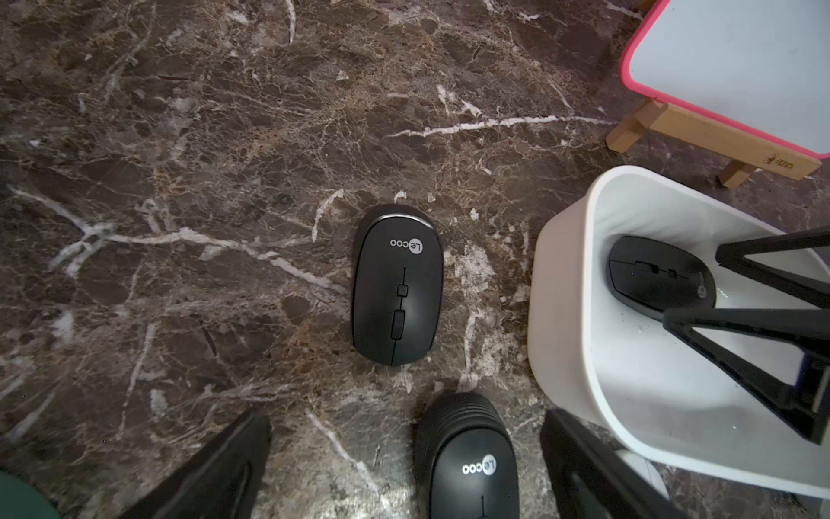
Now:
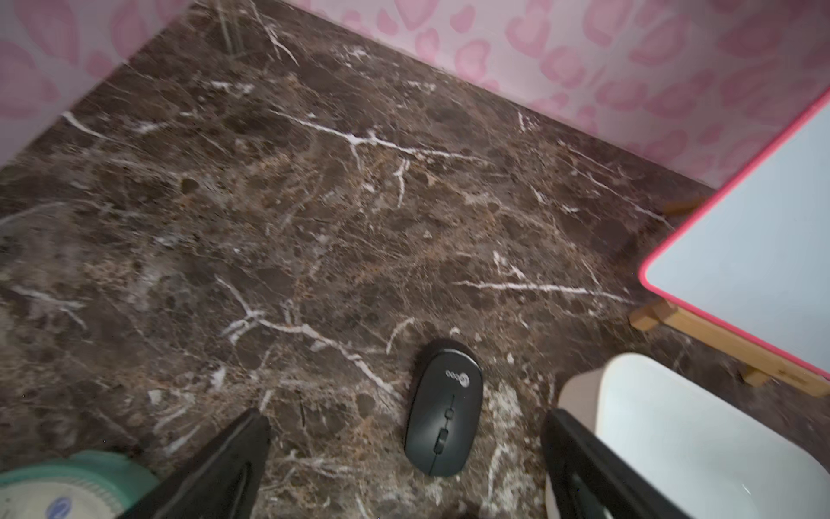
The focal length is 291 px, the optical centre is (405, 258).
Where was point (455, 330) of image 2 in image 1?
[401, 194]
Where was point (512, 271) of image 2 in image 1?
[465, 108]
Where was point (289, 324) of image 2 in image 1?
[158, 233]
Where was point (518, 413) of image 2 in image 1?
[490, 273]
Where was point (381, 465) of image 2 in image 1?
[331, 371]
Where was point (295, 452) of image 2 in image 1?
[210, 386]
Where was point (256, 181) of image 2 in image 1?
[37, 26]
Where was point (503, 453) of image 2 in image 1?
[478, 319]
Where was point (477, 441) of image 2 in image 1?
[445, 315]
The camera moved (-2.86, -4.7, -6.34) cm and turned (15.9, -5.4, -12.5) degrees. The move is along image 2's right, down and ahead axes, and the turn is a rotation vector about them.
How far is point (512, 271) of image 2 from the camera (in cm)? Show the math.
Same point in image 1: (465, 108)
Lens distortion: small, but non-square pixels can throw off triangulation
Estimated depth: about 32.9 cm
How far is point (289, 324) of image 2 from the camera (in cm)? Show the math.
Same point in image 1: (158, 233)
Lens distortion: small
Corrected for the turn = (158, 233) rotated by (-15.9, 5.4, 12.5) degrees = (205, 266)
Disparity in x = 205 - 289 = -84 px
Pixels from centre = 205 - 405 = -200 px
Depth = (focal length * move right - pixels from centre * move ahead) / disparity = (291 * (-2.86) - (-200) * (-6.34)) / (-84) = (-832.26 - 1268) / (-84) = -2100.26 / (-84) = 25.0 cm
